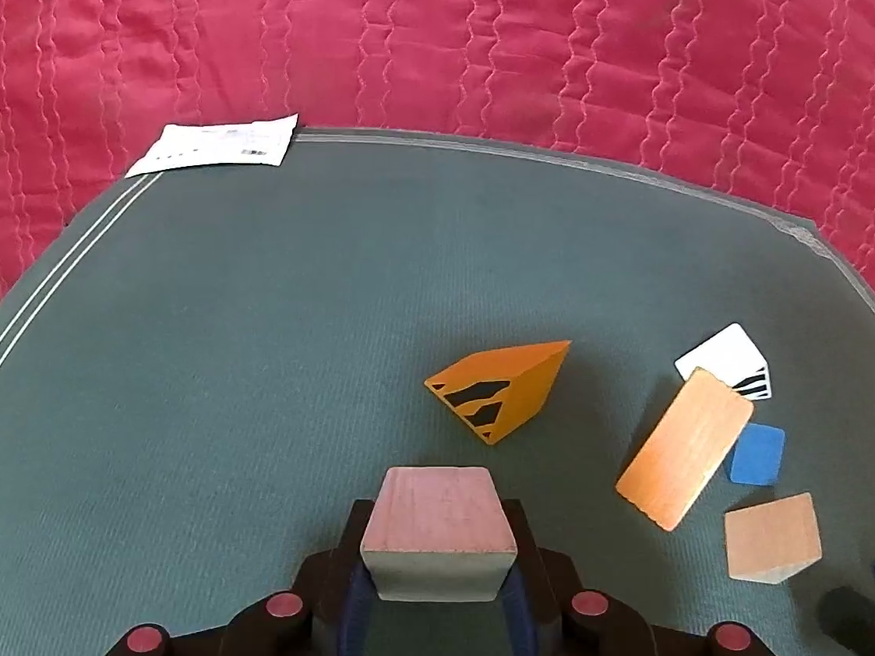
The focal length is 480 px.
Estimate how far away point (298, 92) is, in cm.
39.7
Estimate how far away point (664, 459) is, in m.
0.168
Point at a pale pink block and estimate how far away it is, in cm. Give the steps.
Position in the image: (436, 538)
Opposite edges: (365, 534), (512, 534)
Span in pixels = 512 − 365 = 147 px
True span ≈ 3.2 cm
Distance = focal length × true span ÷ span in pixels = 480 × 3.2 ÷ 147 = 10.4 cm
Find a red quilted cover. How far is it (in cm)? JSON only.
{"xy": [735, 24], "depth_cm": 32.0}
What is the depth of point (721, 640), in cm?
6.3
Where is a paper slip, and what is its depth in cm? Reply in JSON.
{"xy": [254, 140], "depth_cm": 36.8}
